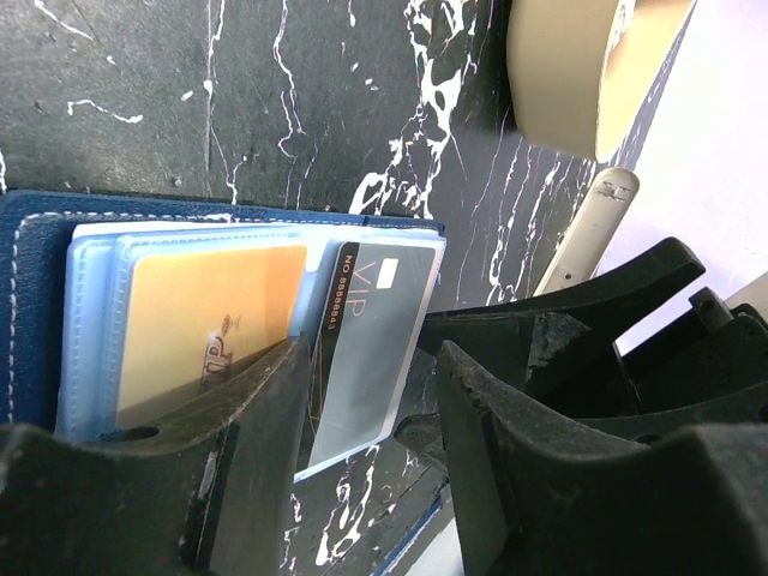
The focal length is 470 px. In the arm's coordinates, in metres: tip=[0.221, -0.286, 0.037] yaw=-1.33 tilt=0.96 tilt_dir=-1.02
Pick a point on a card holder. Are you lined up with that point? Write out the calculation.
Card holder: at (39, 221)
Going straight down, the gripper lands at: (339, 335)
Offset right in the picture ~ -0.064 m
Offset up in the picture ~ 0.065 m
Picture right, in the arm's axes = (cos(yaw), sin(yaw)) = (cos(-1.33), sin(-1.33)) = (0.238, -0.971)
Picture up, in the arm's axes = (-sin(yaw), cos(yaw)) = (0.971, 0.238)
Move = offset right * picture right + offset up * picture up = -0.064 * (0.238, -0.971) + 0.065 * (0.971, 0.238) = (0.048, 0.078) m
New position = tip + move = (0.221, -0.286) + (0.048, 0.078) = (0.269, -0.208) m
Length of the move = sqrt(0.048**2 + 0.078**2) = 0.092 m
Lined up (within 0.02 m)? 0.092 >= 0.02, so no
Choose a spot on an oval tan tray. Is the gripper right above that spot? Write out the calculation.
Oval tan tray: at (580, 90)
Going straight down, the gripper lands at: (339, 335)
Offset right in the picture ~ 0.111 m
Offset up in the picture ~ 0.061 m
Picture right, in the arm's axes = (cos(yaw), sin(yaw)) = (cos(-1.33), sin(-1.33)) = (0.238, -0.971)
Picture up, in the arm's axes = (-sin(yaw), cos(yaw)) = (0.971, 0.238)
Move = offset right * picture right + offset up * picture up = 0.111 * (0.238, -0.971) + 0.061 * (0.971, 0.238) = (0.086, -0.093) m
New position = tip + move = (0.221, -0.286) + (0.086, -0.093) = (0.307, -0.379) m
Length of the move = sqrt(0.086**2 + (-0.093)**2) = 0.127 m
Lined up (within 0.02 m)? 0.127 >= 0.02, so no
